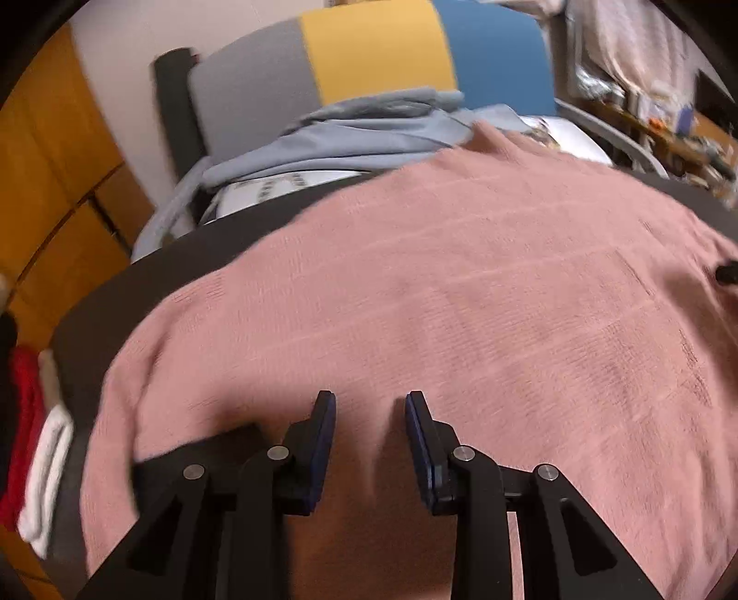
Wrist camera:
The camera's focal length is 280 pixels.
Input: Distance from camera: which is greater, the dark round table at [139, 286] or the pink knitted sweater at [461, 296]? Format: JSON
Output: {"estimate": "dark round table"}
Input: The surface at [526, 355] — depth? Give it in cm. Format: JSON
Output: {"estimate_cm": 12.7}
Input: how far is it the dark round table at [139, 286] to the pink knitted sweater at [461, 296]
Give it in cm. Format: JSON
Output: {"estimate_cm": 39.2}
Input: What's the camera's distance to the surface at [445, 441]? Give it in cm. Format: JSON
Output: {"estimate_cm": 8.7}
Input: Is the gap between the camera and the surface at [283, 258] smaller than 49 centimetres? Format: JSON
Output: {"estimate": true}
Input: Let me know the depth of the surface at [442, 172]. Give it in cm. Format: JSON
Output: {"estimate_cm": 23.8}
Input: How far away from the viewer does the surface at [491, 240] sit? Give it in cm. Format: JSON
Output: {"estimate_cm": 17.8}
Input: how much behind the surface at [548, 329] is the surface at [214, 378]
Give it in cm. Format: JSON
Output: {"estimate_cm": 2.8}
